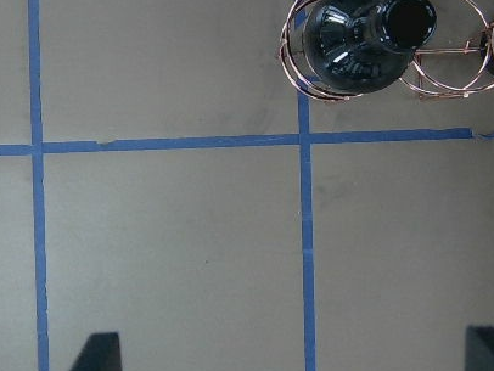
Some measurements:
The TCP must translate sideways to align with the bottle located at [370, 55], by 0.060 m to the right.
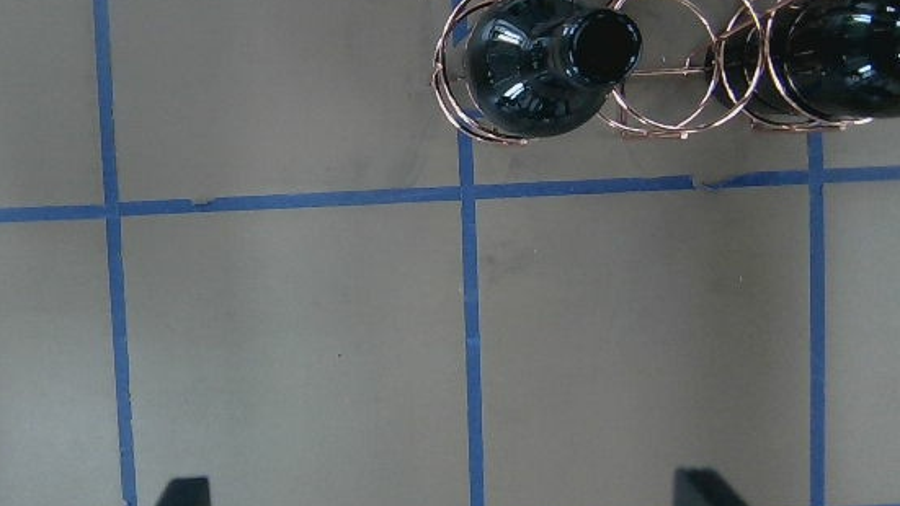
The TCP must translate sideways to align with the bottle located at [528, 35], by 0.053 m to the right.
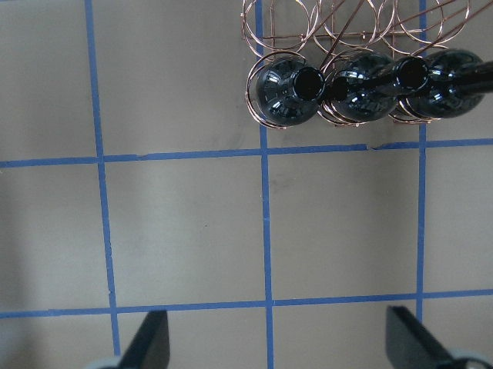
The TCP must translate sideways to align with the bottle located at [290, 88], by 0.021 m to the right.
